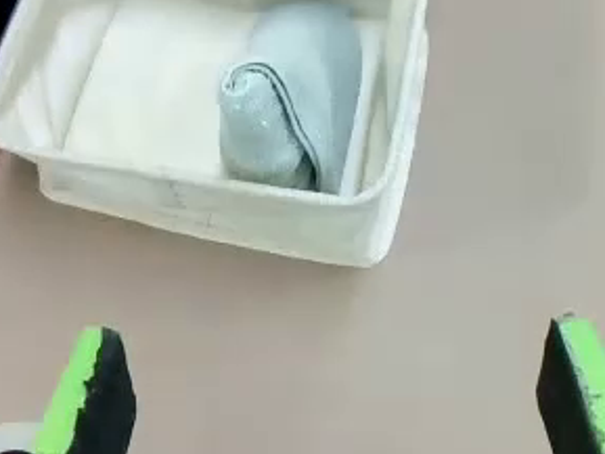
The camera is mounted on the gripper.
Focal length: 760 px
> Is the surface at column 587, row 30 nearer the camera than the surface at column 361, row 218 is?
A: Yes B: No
B
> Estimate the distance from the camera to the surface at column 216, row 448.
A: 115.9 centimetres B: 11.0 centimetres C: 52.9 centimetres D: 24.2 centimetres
C
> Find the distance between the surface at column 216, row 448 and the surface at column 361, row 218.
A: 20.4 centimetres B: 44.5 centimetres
A
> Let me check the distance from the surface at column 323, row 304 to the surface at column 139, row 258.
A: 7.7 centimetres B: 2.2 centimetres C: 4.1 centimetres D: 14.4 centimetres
D
